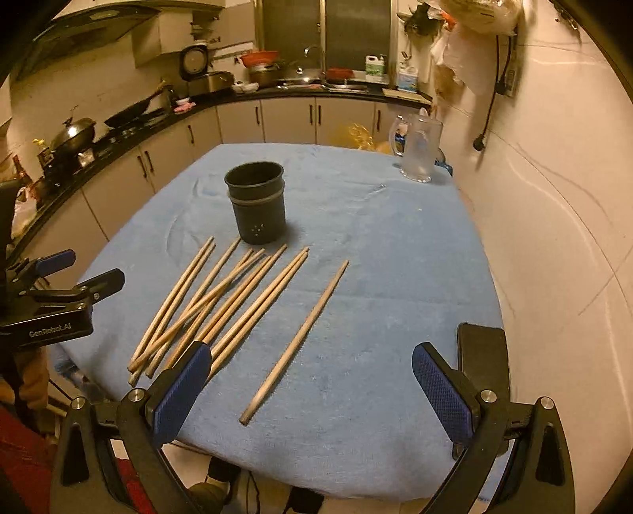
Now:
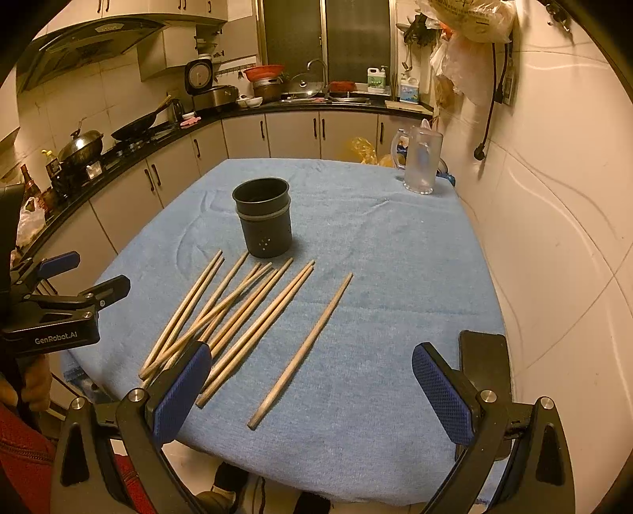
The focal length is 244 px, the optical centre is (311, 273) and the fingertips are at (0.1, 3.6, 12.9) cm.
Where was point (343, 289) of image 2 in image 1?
[339, 277]
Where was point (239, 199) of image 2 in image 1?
[231, 183]
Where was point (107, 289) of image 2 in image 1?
[102, 282]
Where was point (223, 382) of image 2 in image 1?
[214, 374]
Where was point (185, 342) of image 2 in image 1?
[175, 331]
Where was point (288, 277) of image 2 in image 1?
[281, 264]
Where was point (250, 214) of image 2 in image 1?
[243, 199]
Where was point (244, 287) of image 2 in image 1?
[236, 274]
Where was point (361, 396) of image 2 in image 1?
[358, 388]
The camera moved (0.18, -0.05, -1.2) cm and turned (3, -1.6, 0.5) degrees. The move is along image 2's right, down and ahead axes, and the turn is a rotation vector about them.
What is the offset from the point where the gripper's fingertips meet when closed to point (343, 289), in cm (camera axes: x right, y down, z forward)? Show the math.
In image 1: (339, 277)
Lens distortion: small
With the camera's turn undone = (339, 277) rotated by (-3, 1.6, -0.5) degrees = (346, 290)
Shift in x = 346 − 343 = 3 px, too small to triangulate
Depth ≈ 31.8 cm
Right of the camera = (x − centre x) × depth ÷ focal length = (343 − 311) × 31.8 ÷ 244 = 4.2 cm
Down from the camera = (y − centre y) × depth ÷ focal length = (289 − 273) × 31.8 ÷ 244 = 2.1 cm
Offset = (right, down, depth) − fingertips = (4.2, 2.1, 31.8) − (0.1, 3.6, 12.9) = (4.1, -1.5, 18.9) cm
Between the fingers? no
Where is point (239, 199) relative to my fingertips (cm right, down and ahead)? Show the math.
In image 1: (231, 183)
Lens distortion: small
With the camera's turn undone = (231, 183) rotated by (-3, 1.6, -0.5) degrees = (239, 199)
Shift in x = 239 − 239 = 0 px, too small to triangulate
Depth ≈ 33.1 cm
Right of the camera ≈ -10.5 cm
Down from the camera ≈ -10.6 cm
Offset = (right, down, depth) − fingertips = (-10.5, -10.6, 33.1) − (0.1, 3.6, 12.9) = (-10.6, -14.2, 20.2) cm
Between the fingers? no
